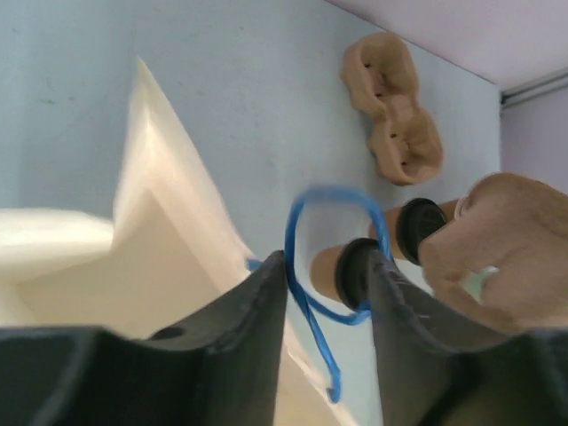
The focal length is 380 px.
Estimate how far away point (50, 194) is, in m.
0.37
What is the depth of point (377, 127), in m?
0.54
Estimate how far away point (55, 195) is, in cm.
37.0
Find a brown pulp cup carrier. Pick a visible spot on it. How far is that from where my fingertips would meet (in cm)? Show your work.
Where the fingertips would meet: at (327, 260), depth ≈ 14.9 cm
Brown pulp cup carrier: at (380, 75), depth ≈ 57.5 cm
Ahead = object depth - fingertip depth = 57.5 - 14.9 = 42.6 cm
Right of the fingertips ≈ 7.6 cm
Down from the fingertips ≈ -22.7 cm
Distance = sqrt(ahead^2 + right^2 + down^2) = sqrt(42.6^2 + 7.6^2 + (-22.7)^2) = 48.9 cm
